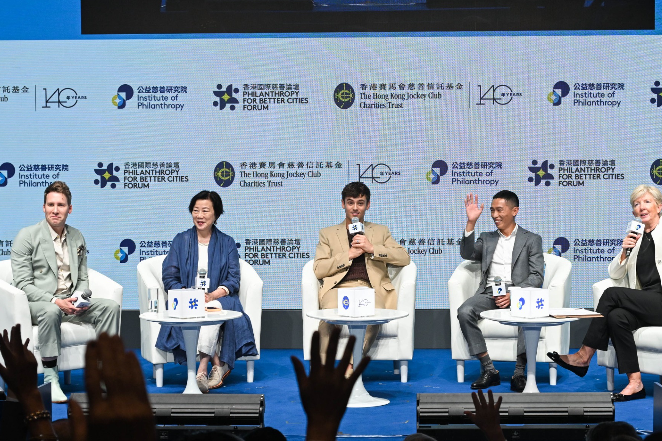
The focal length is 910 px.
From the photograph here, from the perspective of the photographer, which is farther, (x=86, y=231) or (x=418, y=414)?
(x=86, y=231)

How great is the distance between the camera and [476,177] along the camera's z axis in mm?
6957

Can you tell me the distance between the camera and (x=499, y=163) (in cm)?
696

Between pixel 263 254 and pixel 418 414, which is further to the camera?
pixel 263 254

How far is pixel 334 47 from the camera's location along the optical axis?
702 cm

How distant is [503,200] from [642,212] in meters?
0.92

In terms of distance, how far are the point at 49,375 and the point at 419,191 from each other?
3.01m

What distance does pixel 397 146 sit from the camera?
6.99 meters

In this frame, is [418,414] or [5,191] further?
[5,191]

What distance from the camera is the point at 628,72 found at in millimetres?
6864

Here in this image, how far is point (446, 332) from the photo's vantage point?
7.14 metres

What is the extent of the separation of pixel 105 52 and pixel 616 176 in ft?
13.3

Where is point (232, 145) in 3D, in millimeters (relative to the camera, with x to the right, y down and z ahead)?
(-761, -578, 7071)

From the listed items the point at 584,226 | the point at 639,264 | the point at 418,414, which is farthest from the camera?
the point at 584,226

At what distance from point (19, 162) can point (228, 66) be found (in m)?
1.78

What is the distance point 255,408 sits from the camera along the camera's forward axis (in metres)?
3.60

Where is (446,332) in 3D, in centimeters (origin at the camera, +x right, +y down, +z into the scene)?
(91, 89, 714)

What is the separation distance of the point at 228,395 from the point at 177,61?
4021 mm

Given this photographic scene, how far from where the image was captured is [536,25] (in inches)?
273

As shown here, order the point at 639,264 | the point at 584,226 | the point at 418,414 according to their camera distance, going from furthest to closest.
the point at 584,226
the point at 639,264
the point at 418,414

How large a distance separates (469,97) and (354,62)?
3.03 feet

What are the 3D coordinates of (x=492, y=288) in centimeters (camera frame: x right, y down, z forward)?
(108, 45, 605)

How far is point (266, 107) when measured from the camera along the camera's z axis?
23.1 ft
